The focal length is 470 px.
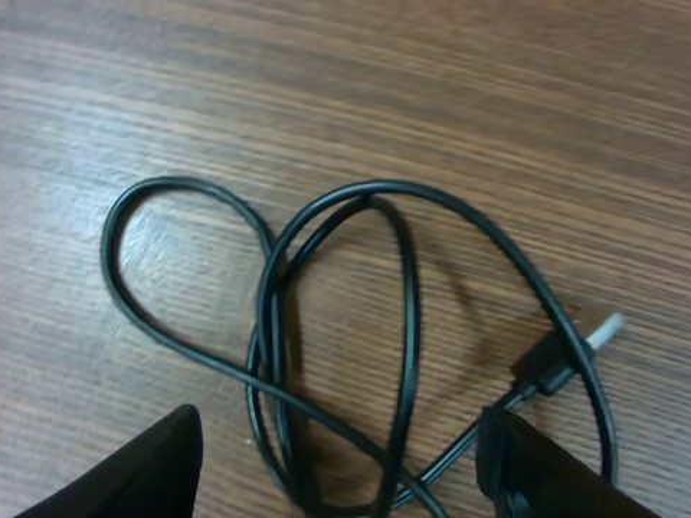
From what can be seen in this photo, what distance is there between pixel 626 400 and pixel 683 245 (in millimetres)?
47

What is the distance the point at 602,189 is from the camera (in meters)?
0.135

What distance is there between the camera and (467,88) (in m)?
0.141

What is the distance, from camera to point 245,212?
13.5 cm

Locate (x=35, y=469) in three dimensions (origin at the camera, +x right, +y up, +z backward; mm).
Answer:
(-85, -58, -127)

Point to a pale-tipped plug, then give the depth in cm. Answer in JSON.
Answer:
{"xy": [562, 354], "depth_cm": 12.3}

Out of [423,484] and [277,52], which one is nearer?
[423,484]

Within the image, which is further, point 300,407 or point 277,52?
point 277,52

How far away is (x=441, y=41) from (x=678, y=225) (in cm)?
8.8

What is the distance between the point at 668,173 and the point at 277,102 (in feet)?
0.386

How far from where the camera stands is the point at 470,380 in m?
0.128

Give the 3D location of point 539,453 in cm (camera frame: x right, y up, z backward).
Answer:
(3.0, -3.0, -7.2)

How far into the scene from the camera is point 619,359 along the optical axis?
0.128m

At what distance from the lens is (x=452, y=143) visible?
0.138 metres

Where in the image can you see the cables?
(268, 295)

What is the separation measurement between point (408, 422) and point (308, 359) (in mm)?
32

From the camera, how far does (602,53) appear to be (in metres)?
0.141

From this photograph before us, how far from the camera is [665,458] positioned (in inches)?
4.88
